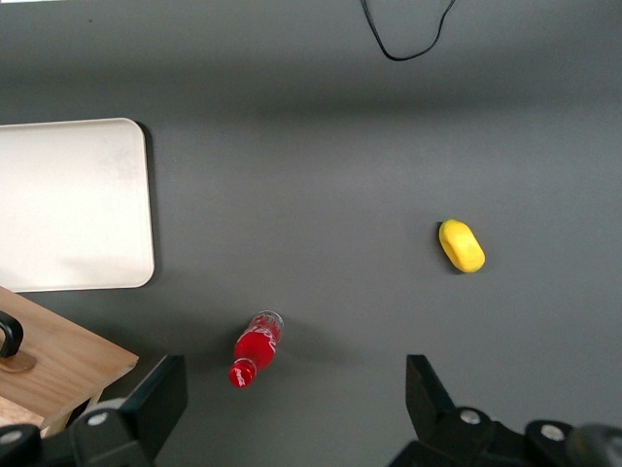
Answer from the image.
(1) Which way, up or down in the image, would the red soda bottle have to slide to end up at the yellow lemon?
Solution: up
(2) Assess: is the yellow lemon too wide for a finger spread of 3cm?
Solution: yep
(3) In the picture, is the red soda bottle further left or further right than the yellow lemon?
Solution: left
